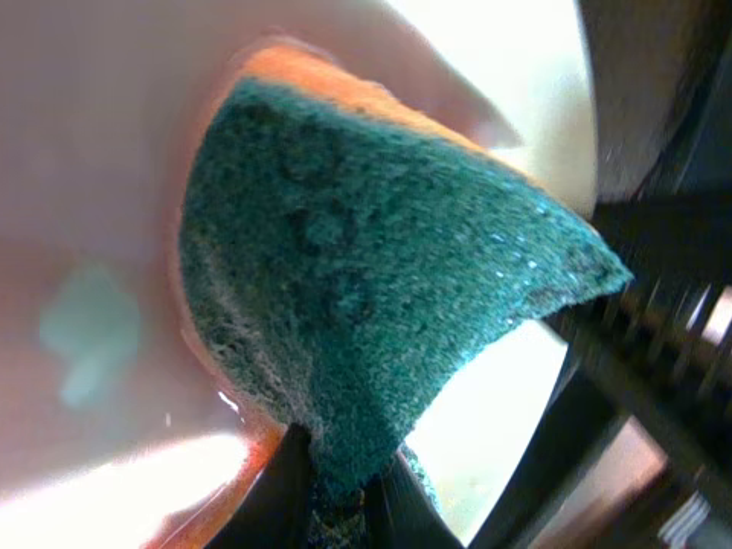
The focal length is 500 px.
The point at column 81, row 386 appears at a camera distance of 8 cm.
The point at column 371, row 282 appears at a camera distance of 8 cm.
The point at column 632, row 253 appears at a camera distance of 10 cm.
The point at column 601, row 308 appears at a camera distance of 11 cm.
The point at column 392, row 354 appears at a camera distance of 8 cm.
